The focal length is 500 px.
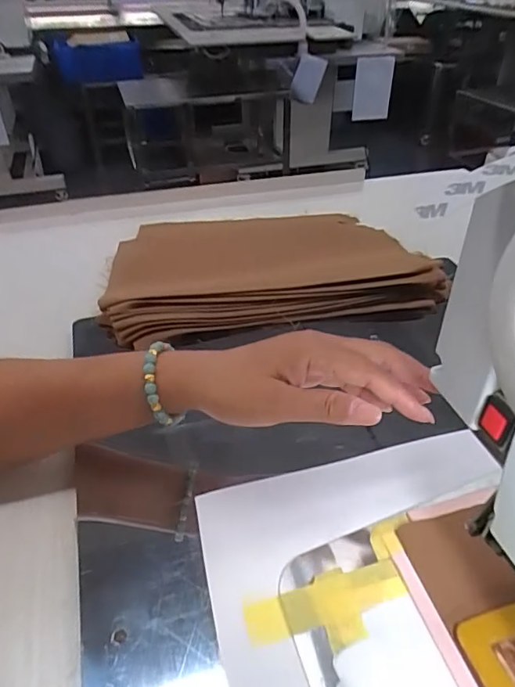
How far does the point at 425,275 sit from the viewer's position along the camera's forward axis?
0.541 metres

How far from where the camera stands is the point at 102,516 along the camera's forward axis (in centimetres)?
42.2

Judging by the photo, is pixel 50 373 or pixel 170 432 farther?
pixel 170 432

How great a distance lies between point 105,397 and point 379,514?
206 millimetres

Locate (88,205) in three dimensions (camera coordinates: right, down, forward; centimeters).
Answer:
(-26.7, -21.8, 79.0)

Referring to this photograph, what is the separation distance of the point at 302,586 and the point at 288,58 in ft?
8.883

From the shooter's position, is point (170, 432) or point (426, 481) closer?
point (426, 481)

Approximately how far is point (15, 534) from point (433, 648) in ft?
0.924

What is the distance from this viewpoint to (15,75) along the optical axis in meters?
2.328

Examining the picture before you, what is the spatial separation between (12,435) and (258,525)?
175 mm

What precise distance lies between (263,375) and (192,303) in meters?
0.225

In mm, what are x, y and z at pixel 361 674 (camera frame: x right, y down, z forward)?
(57, 179, 271)

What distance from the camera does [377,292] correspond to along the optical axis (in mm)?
538

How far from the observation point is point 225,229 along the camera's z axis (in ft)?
2.530

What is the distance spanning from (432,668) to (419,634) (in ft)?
0.059

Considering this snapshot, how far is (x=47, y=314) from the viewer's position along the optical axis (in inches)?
32.13

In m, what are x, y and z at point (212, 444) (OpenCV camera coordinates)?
(-0.038, 0.085, 0.423)

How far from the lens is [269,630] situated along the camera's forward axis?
0.958 ft

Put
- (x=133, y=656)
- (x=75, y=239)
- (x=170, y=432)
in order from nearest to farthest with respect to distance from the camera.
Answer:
1. (x=133, y=656)
2. (x=170, y=432)
3. (x=75, y=239)

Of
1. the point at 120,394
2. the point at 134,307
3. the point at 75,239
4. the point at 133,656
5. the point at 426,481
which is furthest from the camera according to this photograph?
the point at 75,239

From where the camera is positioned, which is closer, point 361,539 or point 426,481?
point 361,539

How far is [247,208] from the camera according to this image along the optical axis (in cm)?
79.1

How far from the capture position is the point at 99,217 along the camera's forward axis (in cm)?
77.5
